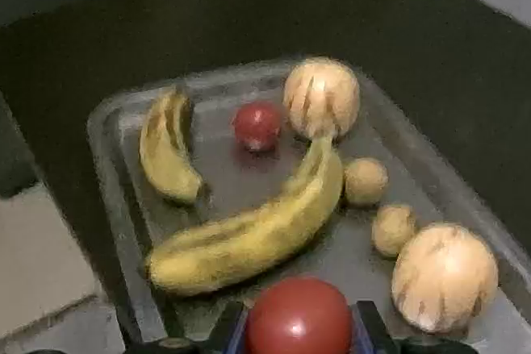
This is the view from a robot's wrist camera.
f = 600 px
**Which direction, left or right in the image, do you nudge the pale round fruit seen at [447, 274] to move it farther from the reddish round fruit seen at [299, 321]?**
right

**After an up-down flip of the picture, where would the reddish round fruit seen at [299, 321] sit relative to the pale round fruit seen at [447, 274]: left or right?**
left

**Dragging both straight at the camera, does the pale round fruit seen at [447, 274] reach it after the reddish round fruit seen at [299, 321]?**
yes

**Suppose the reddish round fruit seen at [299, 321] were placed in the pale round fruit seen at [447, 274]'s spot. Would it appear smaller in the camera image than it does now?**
yes

